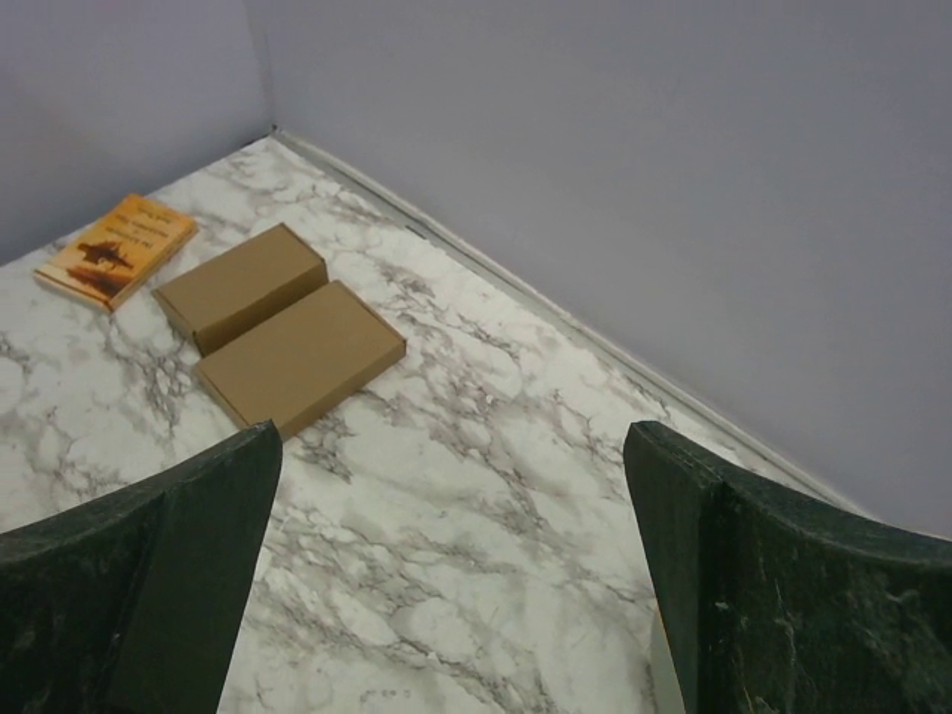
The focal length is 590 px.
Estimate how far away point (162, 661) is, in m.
0.092
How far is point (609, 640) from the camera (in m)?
0.546
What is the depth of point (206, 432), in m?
0.636
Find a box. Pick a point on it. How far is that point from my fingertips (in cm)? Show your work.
Where the fingertips would meet: at (452, 431), depth: about 14.9 cm
Box: at (213, 304), depth: about 67.6 cm
Ahead = object depth - fingertip depth = 67.6 - 14.9 = 52.7 cm
Right of the fingertips: about -30.1 cm
Down from the fingertips: about -8.3 cm
Straight-line distance = sqrt(ahead^2 + right^2 + down^2) = sqrt(52.7^2 + (-30.1)^2 + (-8.3)^2) = 61.3 cm
